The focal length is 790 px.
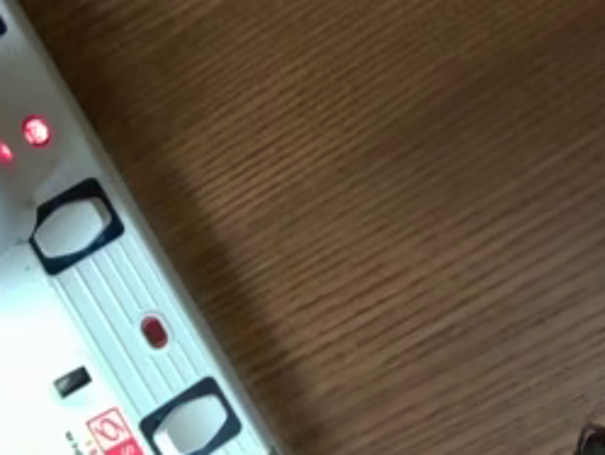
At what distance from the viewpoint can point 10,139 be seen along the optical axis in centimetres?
17.2

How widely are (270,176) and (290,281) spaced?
0.089 feet

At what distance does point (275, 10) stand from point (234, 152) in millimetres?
37

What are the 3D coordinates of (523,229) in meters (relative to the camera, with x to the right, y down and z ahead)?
(0.054, 0.000, 0.206)

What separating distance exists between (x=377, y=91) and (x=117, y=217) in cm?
7.2

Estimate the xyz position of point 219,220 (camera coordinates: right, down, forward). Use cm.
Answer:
(-2.2, -0.2, 20.1)

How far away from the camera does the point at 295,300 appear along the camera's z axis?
8.07 inches

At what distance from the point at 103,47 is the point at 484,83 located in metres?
0.096

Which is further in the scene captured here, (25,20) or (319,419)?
(319,419)

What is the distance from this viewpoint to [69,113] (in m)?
0.178

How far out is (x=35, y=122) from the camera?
175mm

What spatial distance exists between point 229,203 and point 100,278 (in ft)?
0.130

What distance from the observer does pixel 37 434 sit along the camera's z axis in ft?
0.589

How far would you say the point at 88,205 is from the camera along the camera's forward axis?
176 mm

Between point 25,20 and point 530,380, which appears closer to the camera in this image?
point 25,20

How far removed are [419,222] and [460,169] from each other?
17 mm

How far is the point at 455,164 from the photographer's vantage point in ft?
0.667

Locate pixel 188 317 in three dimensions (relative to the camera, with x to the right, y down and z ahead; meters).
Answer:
(-0.027, 0.021, 0.185)

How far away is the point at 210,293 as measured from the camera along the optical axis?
20.3cm

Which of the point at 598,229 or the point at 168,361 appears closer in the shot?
the point at 168,361

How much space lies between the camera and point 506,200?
0.205 metres
